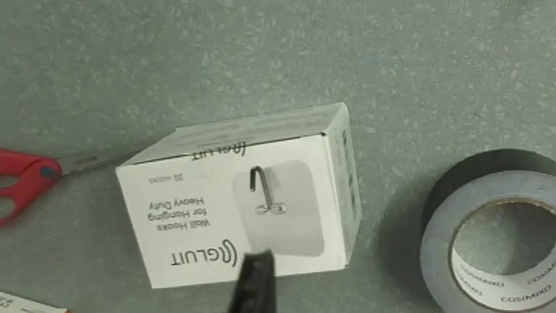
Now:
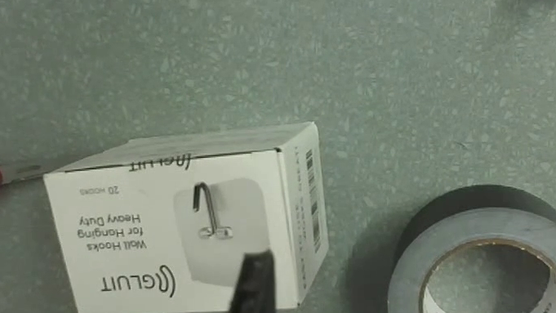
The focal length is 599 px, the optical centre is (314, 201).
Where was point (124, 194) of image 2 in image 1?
[188, 180]
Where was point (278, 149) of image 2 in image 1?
[323, 133]
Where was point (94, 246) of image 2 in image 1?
[163, 227]
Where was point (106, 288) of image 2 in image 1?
[175, 262]
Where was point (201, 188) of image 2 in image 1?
[256, 171]
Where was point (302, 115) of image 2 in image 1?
[333, 97]
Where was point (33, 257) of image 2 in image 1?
[93, 239]
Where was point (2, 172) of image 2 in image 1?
[61, 164]
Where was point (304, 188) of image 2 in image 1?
[343, 164]
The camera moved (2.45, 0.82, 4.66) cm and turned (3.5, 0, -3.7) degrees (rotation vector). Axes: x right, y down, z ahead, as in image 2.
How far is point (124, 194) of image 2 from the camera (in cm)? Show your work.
Match in image 1: (188, 180)
Lens distortion: small
Corrected for the turn = (188, 180) rotated by (-3.5, 0, 3.7) degrees = (189, 208)
Parallax in x = 189 - 124 = 65 px
Pixels from centre = 189 - 314 = -125 px
Depth = (focal length · move right - pixels from centre · move ahead) / parallax = (599 · 2.45 - (-125) · 4.66) / 65 = (1467.55 - (-582.5)) / 65 = 2050.05 / 65 = 31.5 cm
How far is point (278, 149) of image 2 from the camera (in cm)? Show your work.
Match in image 1: (323, 133)
Lens distortion: small
Corrected for the turn = (323, 133) rotated by (-3.5, 0, 3.7) degrees = (326, 171)
Parallax in x = 326 - 278 = 48 px
Pixels from centre = 326 - 314 = 12 px
Depth = (focal length · move right - pixels from centre · move ahead) / parallax = (599 · 2.45 - 12 · 4.66) / 48 = (1467.55 - 55.92) / 48 = 1411.63 / 48 = 29.4 cm
